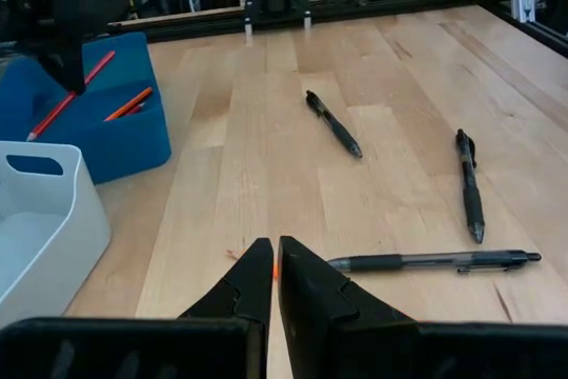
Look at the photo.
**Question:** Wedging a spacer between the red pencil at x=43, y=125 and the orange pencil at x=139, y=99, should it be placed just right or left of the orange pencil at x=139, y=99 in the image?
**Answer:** left

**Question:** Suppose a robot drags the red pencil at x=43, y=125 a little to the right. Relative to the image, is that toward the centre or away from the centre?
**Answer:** toward the centre

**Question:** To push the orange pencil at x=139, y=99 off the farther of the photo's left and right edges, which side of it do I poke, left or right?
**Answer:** left

